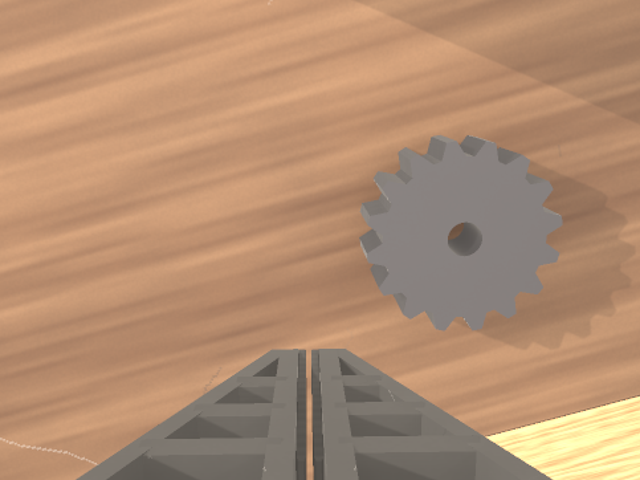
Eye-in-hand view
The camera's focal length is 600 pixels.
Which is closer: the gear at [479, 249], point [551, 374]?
The gear at [479, 249] is closer to the camera.
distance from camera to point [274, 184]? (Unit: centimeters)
Looks like 16.2cm.
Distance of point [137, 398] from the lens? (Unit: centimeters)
Depth: 17.6cm.
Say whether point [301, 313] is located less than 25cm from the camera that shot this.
Yes
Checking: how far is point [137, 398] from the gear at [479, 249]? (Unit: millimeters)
Roughly 105mm.
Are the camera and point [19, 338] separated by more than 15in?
No
